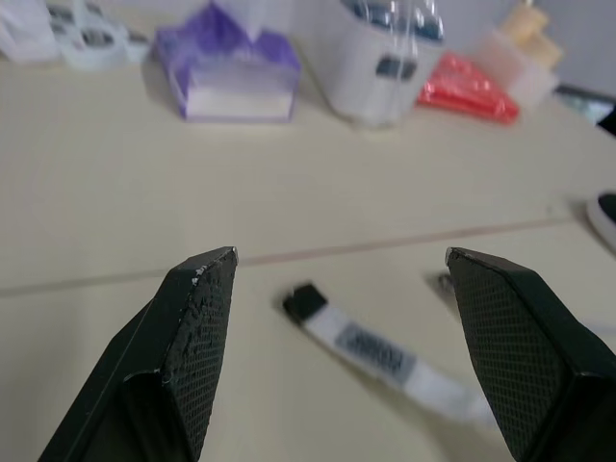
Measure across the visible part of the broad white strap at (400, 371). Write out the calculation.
Physical size ≈ 2.1 cm
Edges: (391, 387), (410, 354)
Size in pixels = √((410 − 391)² + (387 − 354)²) = 38 px
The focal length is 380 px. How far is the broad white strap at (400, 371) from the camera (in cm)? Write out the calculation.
Depth = focal length × physical size ÷ size in pixels = 380 × 2.1 ÷ 38 = 21.0 cm
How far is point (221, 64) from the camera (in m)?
0.306
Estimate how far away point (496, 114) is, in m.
0.518
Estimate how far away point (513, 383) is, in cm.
7.2
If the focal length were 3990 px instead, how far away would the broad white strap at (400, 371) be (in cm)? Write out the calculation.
Depth = focal length × physical size ÷ size in pixels = 3990 × 2.1 ÷ 38 = 220.5 cm
